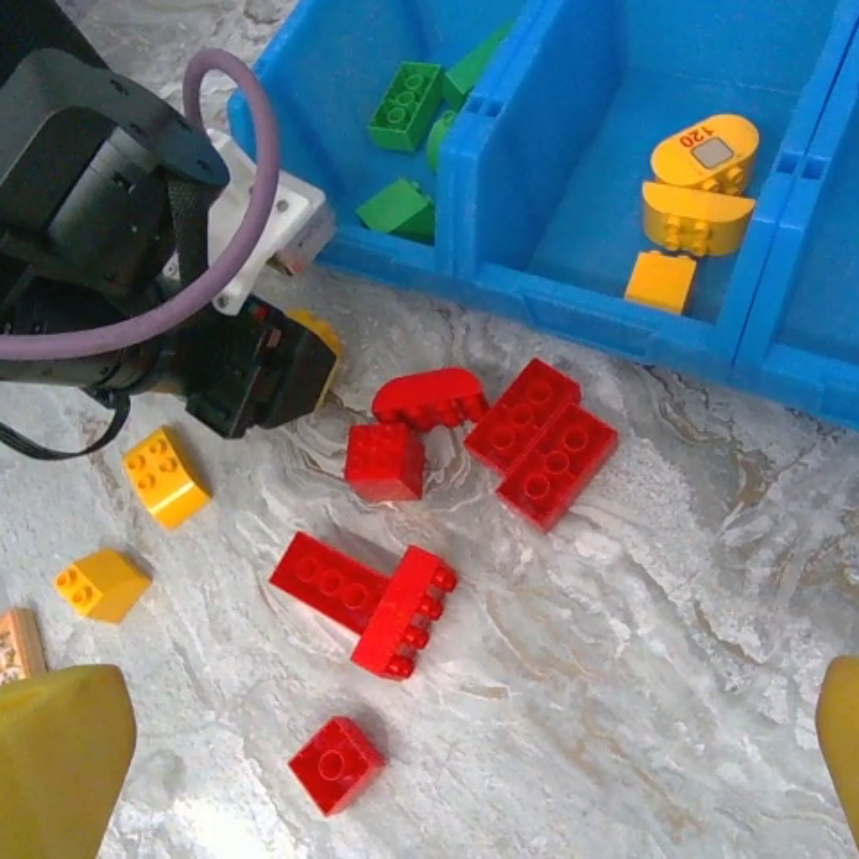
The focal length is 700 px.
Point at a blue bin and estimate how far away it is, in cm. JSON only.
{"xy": [593, 79], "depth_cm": 43.4}
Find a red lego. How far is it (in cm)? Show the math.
Pixel: (337, 765)
Edges: (308, 794), (366, 735)
Span in the image = sqrt((366 - 308)**2 + (794 - 735)**2) = 83 px
True span ~ 3.7 cm
Distance = focal length * true span / span in the image = 700 * 3.7 / 83 = 31.2 cm
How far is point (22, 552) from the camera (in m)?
0.443
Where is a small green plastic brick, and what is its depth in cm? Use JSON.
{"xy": [408, 106], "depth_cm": 48.7}
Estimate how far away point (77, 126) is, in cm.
22.2
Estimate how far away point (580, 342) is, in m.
0.384
